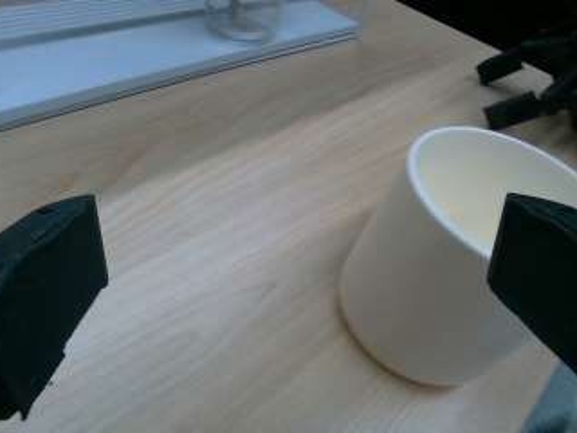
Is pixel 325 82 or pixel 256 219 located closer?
pixel 256 219

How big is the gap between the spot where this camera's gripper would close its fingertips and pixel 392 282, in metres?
0.067

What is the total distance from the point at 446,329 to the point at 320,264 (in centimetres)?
8.4

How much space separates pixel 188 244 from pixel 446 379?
14.4 centimetres

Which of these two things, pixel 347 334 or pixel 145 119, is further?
pixel 145 119

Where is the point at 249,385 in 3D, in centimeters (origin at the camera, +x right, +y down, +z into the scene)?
(-1.8, 7.5, 17.3)

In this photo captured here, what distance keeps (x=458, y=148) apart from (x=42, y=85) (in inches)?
10.49

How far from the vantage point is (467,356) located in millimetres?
164

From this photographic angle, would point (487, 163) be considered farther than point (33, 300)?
Yes

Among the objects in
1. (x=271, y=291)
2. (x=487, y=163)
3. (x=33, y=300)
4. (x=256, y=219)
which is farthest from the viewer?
(x=256, y=219)

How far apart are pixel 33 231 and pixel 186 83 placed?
28.6 centimetres

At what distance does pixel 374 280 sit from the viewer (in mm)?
172

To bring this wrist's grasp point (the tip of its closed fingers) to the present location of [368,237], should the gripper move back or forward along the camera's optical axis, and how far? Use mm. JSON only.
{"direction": "forward", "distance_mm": 66}

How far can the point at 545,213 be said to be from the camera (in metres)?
0.076

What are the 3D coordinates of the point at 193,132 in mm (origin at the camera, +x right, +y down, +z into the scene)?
(-69, -61, 282)

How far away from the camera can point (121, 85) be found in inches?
11.26

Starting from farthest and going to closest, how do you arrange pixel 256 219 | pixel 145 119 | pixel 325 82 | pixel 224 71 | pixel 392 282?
pixel 325 82
pixel 224 71
pixel 145 119
pixel 256 219
pixel 392 282

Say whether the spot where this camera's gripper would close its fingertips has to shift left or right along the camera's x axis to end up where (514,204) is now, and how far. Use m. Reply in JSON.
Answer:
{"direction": "right", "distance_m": 0.041}

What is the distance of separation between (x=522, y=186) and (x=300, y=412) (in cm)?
14.1

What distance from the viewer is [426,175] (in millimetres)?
177

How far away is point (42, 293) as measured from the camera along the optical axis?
0.206 feet

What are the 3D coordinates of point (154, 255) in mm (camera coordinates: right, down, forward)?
(-72, 21, 207)

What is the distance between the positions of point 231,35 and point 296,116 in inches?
4.05

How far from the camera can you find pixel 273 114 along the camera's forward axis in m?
0.318

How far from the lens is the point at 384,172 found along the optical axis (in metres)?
0.298

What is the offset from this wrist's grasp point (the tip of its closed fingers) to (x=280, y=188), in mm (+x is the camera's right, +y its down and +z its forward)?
(-10, -21, 149)

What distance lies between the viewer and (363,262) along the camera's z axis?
0.180 meters
